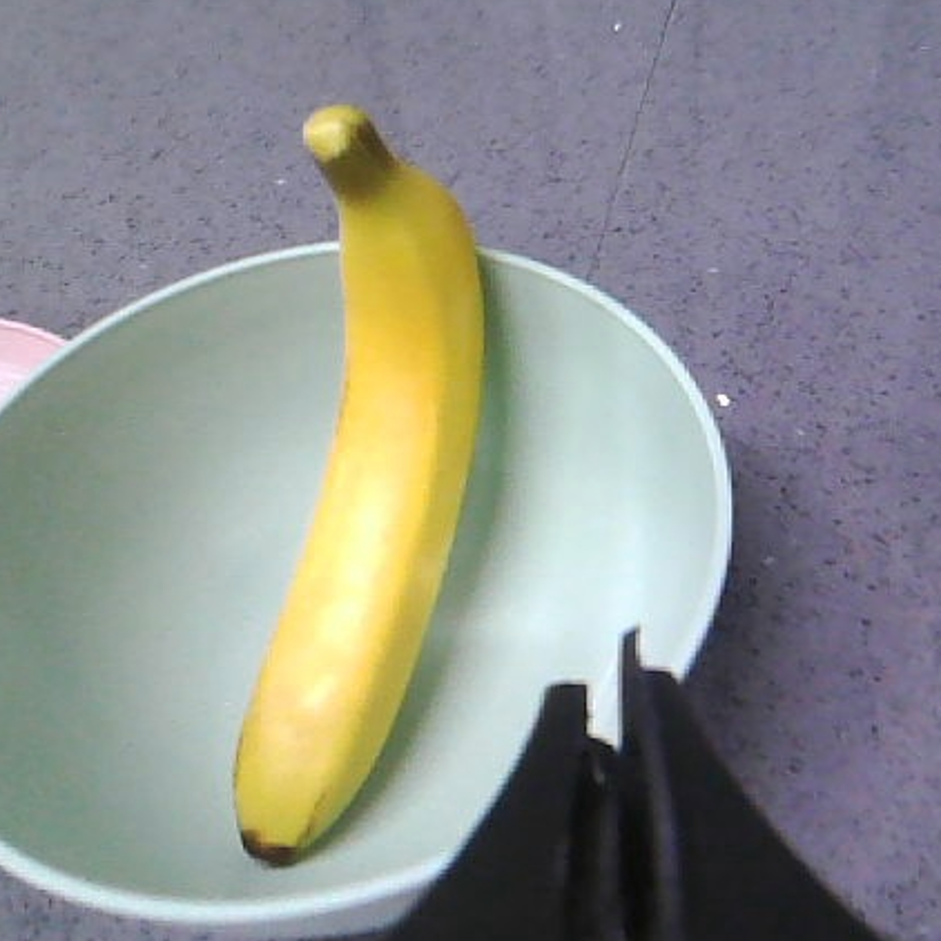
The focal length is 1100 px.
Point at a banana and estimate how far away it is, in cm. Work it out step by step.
Location: (344, 650)
Edges: (331, 825), (403, 162)
Size in pixels = sqrt((403 - 331)^2 + (825 - 162)^2) = 667 px
Real size: about 17.2 cm
Distance from the camera = focal length * real size / size in pixels = 1100 * 17.2 / 667 = 28.4 cm
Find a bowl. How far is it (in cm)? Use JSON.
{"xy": [105, 542], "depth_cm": 31.7}
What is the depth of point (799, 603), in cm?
35.4
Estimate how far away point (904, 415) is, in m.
0.402
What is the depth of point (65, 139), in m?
0.534
